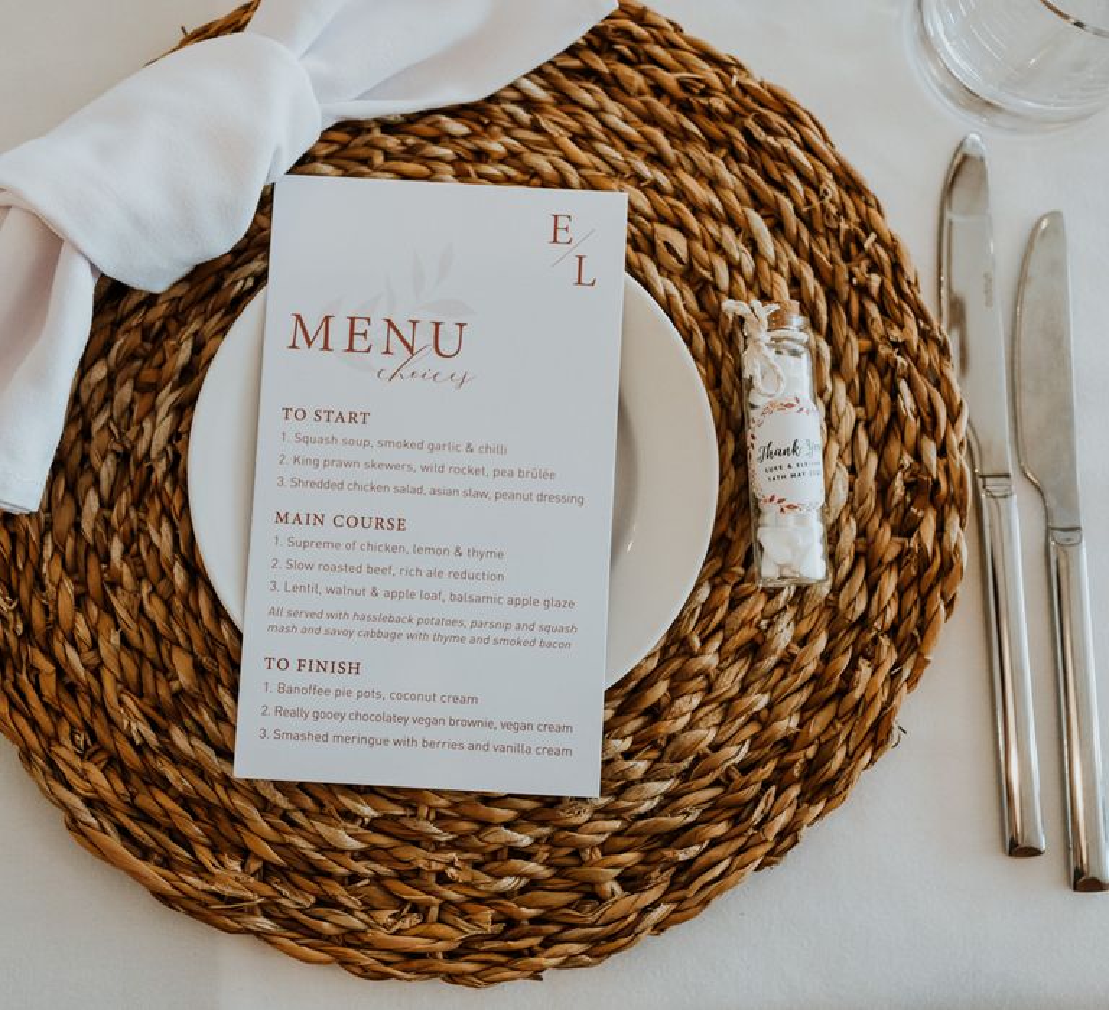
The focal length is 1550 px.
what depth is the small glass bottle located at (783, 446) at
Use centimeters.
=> 50.1 cm
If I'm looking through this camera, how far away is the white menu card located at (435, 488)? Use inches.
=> 20.4 in
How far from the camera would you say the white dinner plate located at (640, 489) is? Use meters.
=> 0.518 m
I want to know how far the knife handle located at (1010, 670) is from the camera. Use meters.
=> 0.538 m
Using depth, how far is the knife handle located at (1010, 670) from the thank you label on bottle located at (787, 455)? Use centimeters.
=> 11.7 cm
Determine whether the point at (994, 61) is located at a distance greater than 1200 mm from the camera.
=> no
